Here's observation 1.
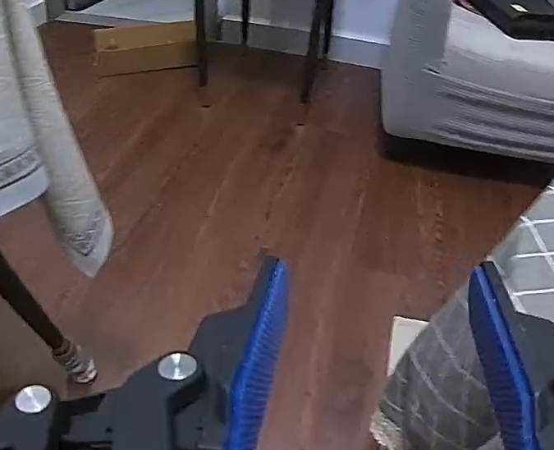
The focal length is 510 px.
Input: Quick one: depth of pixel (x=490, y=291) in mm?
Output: 106 mm, roughly.
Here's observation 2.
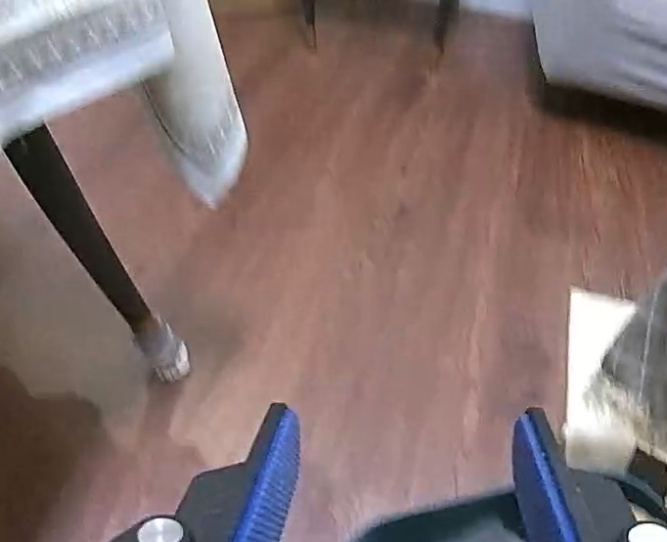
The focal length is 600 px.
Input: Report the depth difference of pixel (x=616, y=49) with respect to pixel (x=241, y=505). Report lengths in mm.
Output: Pixel (x=616, y=49) is 894 mm farther back.
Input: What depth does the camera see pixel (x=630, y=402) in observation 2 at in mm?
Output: The camera is 430 mm from pixel (x=630, y=402) in observation 2.
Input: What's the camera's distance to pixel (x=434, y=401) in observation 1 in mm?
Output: That's 388 mm.
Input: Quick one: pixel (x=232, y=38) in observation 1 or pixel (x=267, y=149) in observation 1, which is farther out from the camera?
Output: Pixel (x=232, y=38) in observation 1 is the farther one.
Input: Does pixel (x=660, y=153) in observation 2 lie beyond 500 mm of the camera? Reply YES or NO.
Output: YES
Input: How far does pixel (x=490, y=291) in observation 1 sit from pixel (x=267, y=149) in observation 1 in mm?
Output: It's about 1230 mm.
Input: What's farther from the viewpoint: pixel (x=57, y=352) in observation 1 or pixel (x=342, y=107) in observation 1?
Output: I think pixel (x=342, y=107) in observation 1.
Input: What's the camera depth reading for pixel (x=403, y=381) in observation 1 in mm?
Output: It's roughly 474 mm from the lens.
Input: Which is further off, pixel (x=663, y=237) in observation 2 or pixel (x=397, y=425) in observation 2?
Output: Pixel (x=663, y=237) in observation 2.
